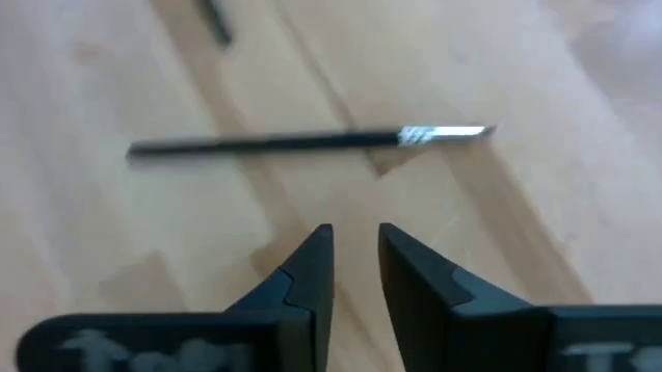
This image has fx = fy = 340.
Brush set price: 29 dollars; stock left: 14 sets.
- Please tell me the depth of the silver-ferruled brush near (310, 141) as seen from the camera. Use inches.
= 5.1
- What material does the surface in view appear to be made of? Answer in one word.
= Wood
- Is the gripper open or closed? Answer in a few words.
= Slightly open
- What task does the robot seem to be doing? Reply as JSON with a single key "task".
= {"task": "reaching to pick up a thin brush"}
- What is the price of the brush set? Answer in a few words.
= 29 dollars
